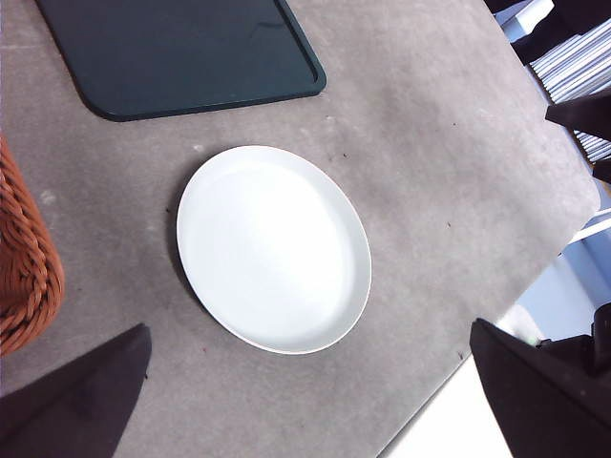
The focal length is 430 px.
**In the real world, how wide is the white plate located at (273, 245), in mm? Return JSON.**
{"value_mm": 186}

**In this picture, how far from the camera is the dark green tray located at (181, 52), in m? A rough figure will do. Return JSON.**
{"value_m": 0.40}

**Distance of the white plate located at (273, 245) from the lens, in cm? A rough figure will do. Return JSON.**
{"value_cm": 38}

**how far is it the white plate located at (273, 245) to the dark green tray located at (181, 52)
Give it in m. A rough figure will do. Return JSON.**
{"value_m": 0.20}

